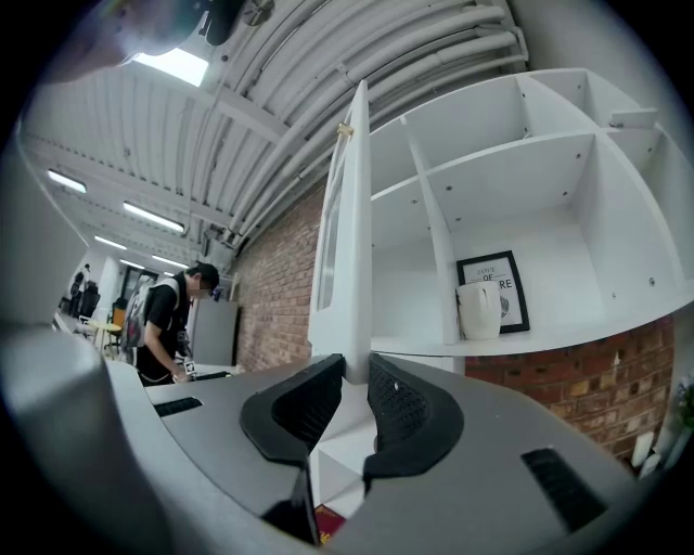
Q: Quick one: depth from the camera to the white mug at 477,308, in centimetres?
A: 21.4 cm
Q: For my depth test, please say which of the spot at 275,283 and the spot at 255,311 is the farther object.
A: the spot at 255,311
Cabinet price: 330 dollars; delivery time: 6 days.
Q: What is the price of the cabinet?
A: The cabinet costs 330 dollars.
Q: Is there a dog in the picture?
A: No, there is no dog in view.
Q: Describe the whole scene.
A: A gripper reaches toward a white wall cabinet whose door stands open, with a mug and a framed print on one of its shelves. Behind it is a brick wall beneath a white ceiling with exposed pipes and strip lights. On the left, a person in a dark cap and dark clothes looks down at a work surface.
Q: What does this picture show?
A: A black-and-grey gripper is positioned at the edge of an open white cabinet door in an indoor room.
